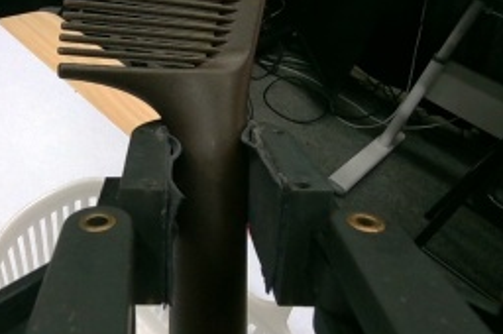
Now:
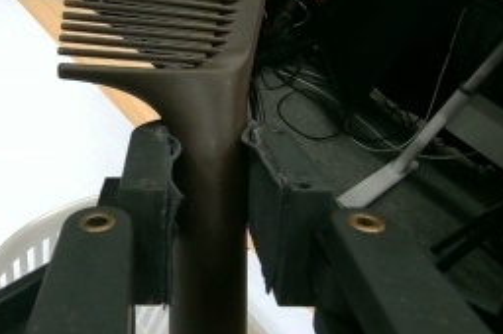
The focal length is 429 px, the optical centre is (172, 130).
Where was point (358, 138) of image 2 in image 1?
[345, 117]
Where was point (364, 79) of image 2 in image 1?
[344, 59]
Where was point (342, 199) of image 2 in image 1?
[335, 177]
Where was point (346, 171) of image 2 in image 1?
[336, 150]
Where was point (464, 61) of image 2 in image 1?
[437, 32]
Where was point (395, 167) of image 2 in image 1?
[383, 141]
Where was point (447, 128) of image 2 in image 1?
[427, 98]
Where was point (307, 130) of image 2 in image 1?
[294, 115]
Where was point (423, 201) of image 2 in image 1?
[413, 170]
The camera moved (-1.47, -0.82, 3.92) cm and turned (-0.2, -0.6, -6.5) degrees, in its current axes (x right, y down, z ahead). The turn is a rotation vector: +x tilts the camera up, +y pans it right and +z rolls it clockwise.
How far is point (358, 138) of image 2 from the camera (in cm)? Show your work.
Same point in image 1: (345, 117)
Lens distortion: small
With the camera's turn undone = (345, 117) rotated by (0.2, 0.6, 6.5) degrees = (351, 135)
Disparity in x = 351 - 358 = -7 px, too small to triangulate
Depth by eye ≈ 159.6 cm
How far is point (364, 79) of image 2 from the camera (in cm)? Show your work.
Same point in image 1: (344, 59)
Lens distortion: small
With the camera's turn undone = (344, 59) rotated by (0.2, 0.6, 6.5) degrees = (356, 77)
Disparity in x = 356 - 364 = -8 px, too small to triangulate
Depth by eye ≈ 146.2 cm
